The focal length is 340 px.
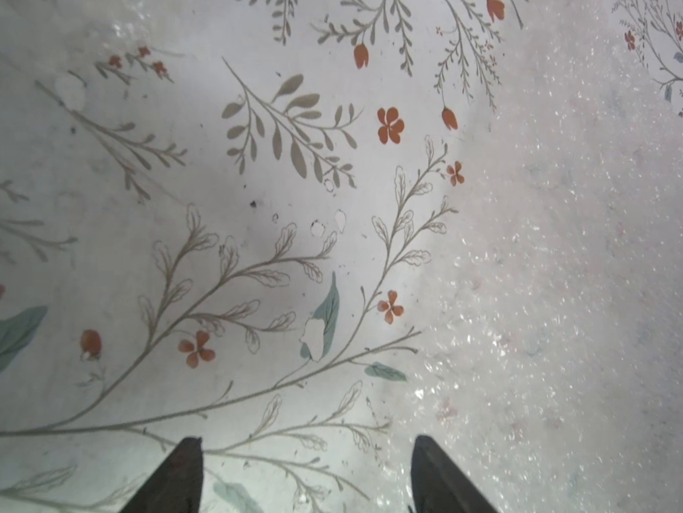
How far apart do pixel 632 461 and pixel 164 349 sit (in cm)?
30.5

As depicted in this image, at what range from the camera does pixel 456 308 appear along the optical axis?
170mm

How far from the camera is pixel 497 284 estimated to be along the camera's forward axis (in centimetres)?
18.4

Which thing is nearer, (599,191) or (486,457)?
(486,457)

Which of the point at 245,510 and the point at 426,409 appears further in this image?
the point at 426,409

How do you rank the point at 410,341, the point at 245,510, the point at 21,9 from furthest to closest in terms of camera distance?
the point at 410,341
the point at 245,510
the point at 21,9

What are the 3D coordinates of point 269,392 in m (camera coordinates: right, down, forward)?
(-0.028, 0.048, 0.125)

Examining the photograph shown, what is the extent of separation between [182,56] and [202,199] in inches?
1.83

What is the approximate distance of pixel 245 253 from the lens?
0.401 ft

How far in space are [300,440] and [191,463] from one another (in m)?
0.056

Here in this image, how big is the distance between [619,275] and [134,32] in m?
0.295

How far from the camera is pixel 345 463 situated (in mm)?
139

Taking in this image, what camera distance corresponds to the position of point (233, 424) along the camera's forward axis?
11.8cm

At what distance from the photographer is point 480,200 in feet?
0.591

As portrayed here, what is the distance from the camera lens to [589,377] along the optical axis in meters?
0.219

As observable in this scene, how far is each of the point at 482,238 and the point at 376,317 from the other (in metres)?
0.074

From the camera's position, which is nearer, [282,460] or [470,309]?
[282,460]

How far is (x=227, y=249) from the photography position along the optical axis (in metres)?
0.119

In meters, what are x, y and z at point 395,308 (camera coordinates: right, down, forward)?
(0.023, 0.022, 0.154)

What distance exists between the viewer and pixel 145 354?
0.346 feet

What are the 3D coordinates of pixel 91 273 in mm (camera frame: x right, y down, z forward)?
(-78, 5, 99)

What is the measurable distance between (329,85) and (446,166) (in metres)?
0.068

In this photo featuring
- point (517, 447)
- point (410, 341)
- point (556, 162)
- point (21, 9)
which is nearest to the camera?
point (21, 9)
